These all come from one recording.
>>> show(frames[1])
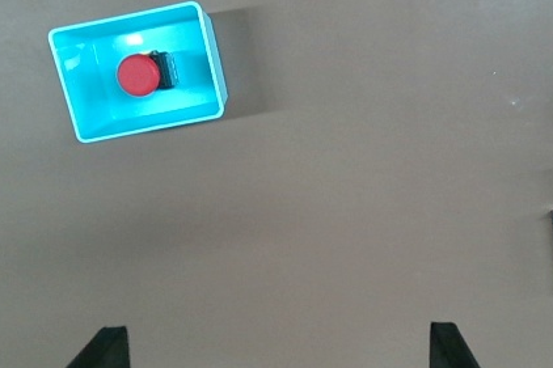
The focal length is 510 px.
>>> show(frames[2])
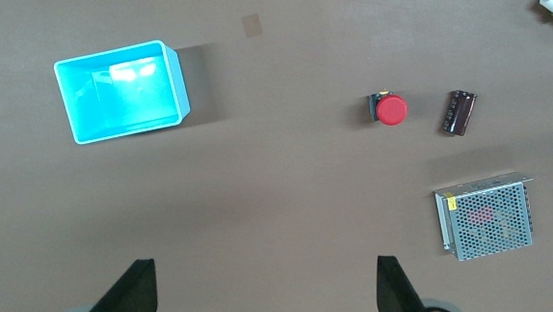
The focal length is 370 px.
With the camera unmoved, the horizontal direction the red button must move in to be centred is left.
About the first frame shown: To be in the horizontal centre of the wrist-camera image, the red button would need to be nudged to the right.
